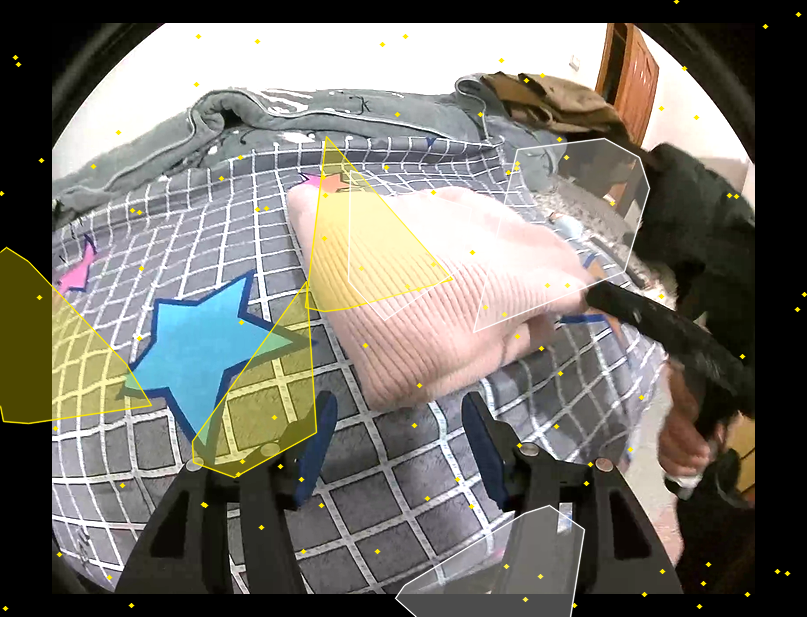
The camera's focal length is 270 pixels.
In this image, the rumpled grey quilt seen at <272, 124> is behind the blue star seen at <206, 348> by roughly 20.2 cm.
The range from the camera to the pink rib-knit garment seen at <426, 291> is 13.9 cm.
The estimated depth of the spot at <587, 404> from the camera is 21.0 cm.
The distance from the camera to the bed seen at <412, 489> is 15.2 cm.
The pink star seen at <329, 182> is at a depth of 39.8 cm.
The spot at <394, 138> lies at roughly 43.2 cm from the camera.
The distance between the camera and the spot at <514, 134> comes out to 50.5 cm.
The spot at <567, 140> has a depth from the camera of 57.2 cm.
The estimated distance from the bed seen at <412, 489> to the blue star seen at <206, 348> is 17.4 cm.
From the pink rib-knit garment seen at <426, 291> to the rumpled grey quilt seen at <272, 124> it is 50.0 cm.
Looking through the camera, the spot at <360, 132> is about 42.6 cm away.
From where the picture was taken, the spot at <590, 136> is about 52.5 cm away.
